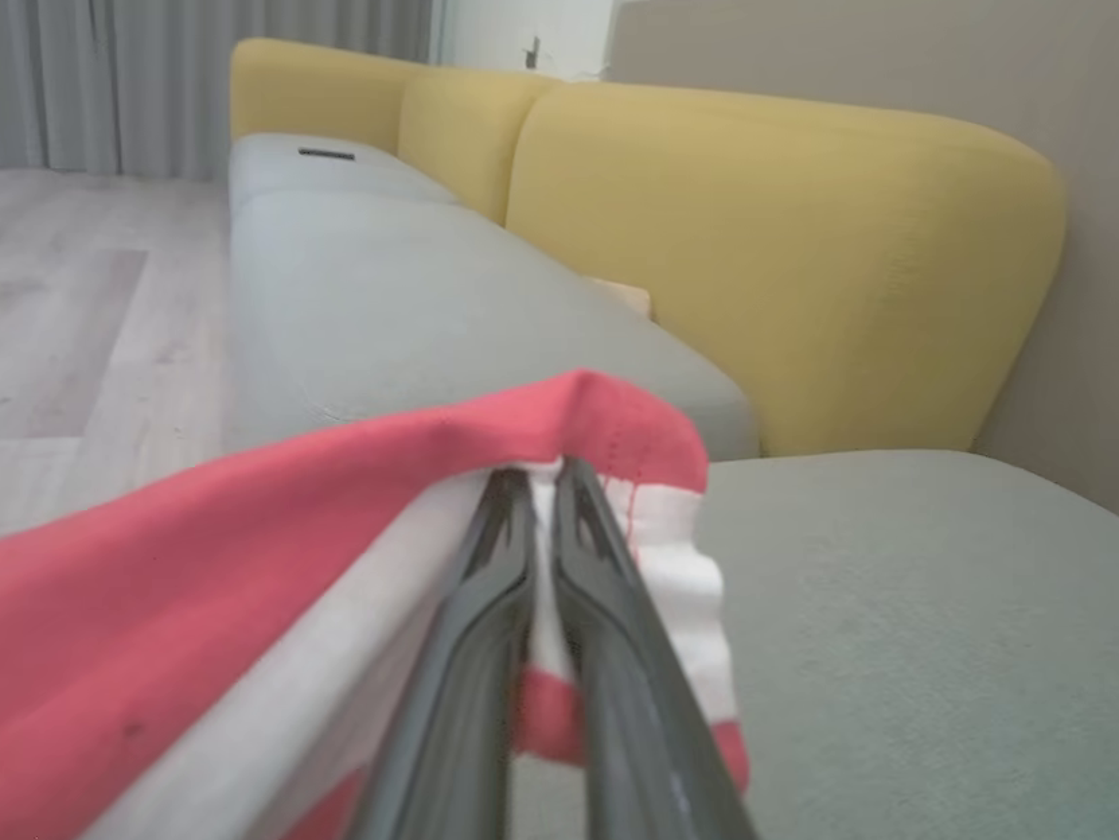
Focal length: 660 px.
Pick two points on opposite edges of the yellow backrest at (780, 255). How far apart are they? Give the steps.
Real size: about 44.4 cm
Opposite edges: (761, 429), (798, 101)
Size in pixels = sqrt((798 - 761)^2 + (429 - 101)^2) = 330 px
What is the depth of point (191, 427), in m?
1.16
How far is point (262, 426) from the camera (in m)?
0.66
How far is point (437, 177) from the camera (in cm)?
209.2
